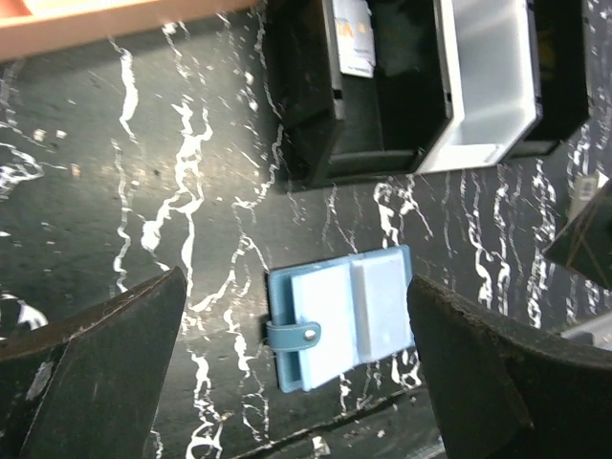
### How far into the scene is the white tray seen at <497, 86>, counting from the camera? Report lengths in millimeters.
381 mm

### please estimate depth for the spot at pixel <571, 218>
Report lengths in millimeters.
539 mm

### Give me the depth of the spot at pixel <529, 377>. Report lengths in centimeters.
6.9 cm

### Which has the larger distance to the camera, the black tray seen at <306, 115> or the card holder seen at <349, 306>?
the card holder

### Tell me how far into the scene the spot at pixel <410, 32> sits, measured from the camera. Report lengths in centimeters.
31.9 cm

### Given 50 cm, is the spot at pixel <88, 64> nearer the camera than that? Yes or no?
yes

